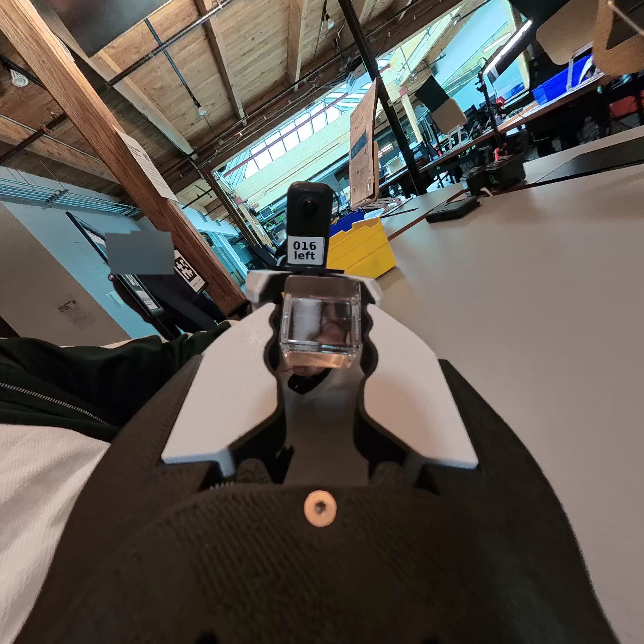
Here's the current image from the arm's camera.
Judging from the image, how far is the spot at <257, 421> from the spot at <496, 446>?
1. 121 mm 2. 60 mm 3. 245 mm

2

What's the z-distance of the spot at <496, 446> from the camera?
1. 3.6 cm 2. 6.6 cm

2

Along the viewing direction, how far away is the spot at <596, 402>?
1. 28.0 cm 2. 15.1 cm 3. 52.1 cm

2

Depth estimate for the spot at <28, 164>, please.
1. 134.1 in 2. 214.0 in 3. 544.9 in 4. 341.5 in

1

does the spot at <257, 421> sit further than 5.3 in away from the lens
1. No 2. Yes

1

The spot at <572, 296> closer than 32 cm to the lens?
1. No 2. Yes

2

